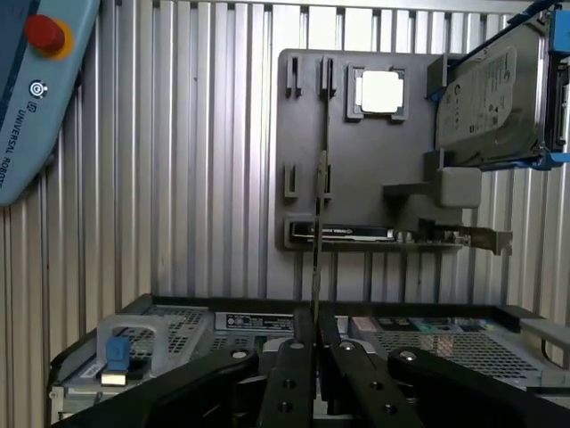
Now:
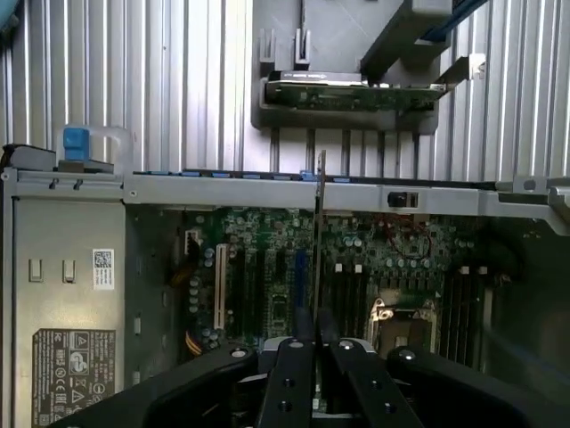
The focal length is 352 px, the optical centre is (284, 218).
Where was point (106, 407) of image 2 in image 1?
on the gripper
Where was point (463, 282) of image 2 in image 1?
hidden
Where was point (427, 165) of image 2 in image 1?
[448, 283]
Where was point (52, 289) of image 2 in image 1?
out of view
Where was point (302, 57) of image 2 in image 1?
[326, 192]
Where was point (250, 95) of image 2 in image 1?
[274, 222]
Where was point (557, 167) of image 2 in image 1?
out of view
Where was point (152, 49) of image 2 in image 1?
[179, 176]
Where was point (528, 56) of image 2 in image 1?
[553, 174]
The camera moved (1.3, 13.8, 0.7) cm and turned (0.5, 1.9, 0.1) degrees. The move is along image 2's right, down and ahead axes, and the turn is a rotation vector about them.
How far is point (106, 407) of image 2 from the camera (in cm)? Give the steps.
Match in image 1: it moves with the camera, so can't triangulate
Estimated depth ≈ 7.5 cm
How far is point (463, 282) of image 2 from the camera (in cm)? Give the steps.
Match in image 1: hidden, so can't triangulate
Estimated depth ≈ 38.2 cm
